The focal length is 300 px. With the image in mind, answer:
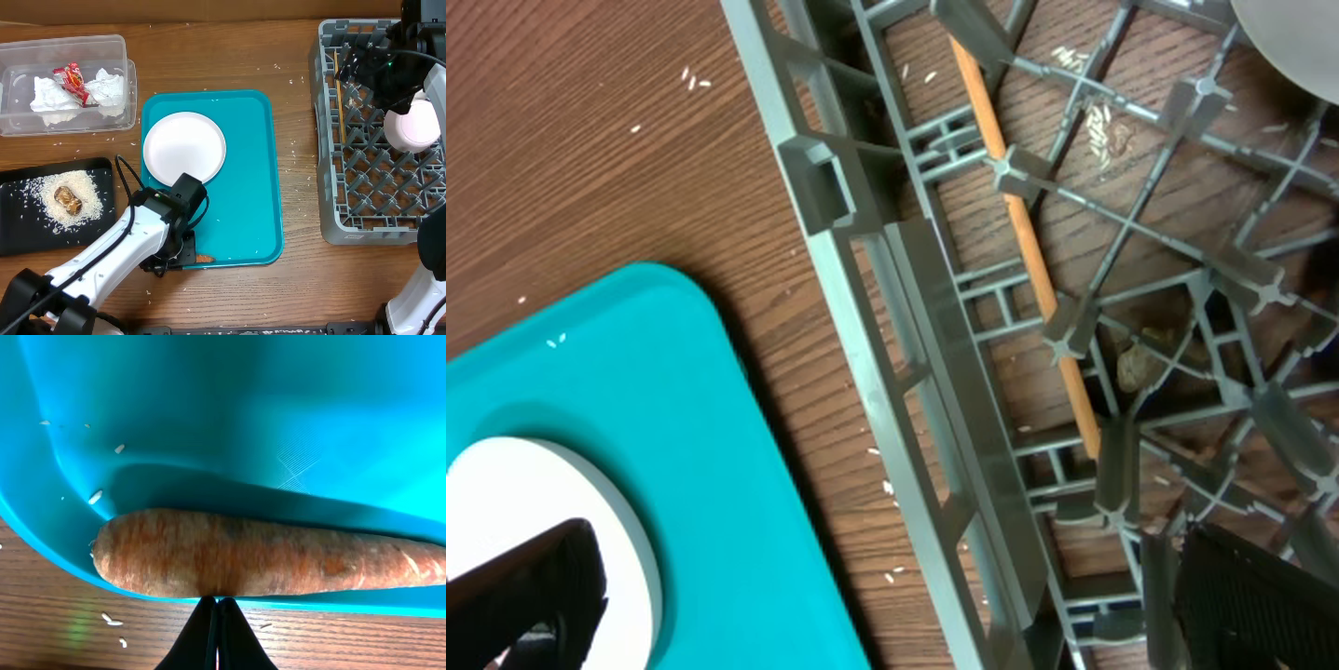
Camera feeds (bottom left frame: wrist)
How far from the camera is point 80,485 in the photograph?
0.328ft

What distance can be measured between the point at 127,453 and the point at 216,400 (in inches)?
1.28

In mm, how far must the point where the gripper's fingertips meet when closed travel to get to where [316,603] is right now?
36

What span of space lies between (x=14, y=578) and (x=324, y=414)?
141mm

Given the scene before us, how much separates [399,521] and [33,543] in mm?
120

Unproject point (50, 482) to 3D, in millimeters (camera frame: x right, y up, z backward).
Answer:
(-55, 6, -95)

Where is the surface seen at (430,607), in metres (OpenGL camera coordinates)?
(0.072, -0.036, -0.105)

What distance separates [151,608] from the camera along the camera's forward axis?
0.450 ft

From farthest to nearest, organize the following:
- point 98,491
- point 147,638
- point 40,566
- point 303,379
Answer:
point 147,638, point 40,566, point 98,491, point 303,379

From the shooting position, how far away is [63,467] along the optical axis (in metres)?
0.096

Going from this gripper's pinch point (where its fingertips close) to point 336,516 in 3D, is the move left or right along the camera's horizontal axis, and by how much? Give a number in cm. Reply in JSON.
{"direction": "right", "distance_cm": 4.1}

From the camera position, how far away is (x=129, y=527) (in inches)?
3.53

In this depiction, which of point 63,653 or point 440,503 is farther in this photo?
point 63,653

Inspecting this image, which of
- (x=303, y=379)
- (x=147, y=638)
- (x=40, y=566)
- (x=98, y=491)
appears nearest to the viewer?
(x=303, y=379)

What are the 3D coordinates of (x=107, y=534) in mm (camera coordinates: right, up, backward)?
(-34, -10, -89)

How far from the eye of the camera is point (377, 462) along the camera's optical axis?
9.1cm

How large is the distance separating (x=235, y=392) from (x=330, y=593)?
2.88 inches

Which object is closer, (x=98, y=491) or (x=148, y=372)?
(x=148, y=372)

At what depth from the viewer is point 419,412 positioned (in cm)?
8.2

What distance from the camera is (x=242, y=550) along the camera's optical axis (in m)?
0.091

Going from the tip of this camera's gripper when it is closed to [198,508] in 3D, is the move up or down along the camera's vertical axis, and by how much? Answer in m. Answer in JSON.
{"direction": "up", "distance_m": 0.032}

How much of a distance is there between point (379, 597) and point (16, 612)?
0.530 feet

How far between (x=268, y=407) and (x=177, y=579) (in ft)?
0.181

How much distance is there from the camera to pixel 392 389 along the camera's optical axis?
79 mm

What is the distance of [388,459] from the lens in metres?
0.090

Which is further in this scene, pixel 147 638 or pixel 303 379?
pixel 147 638

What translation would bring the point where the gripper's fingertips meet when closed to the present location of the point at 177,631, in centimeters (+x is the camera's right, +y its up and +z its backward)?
(-2.0, -2.9, -5.1)
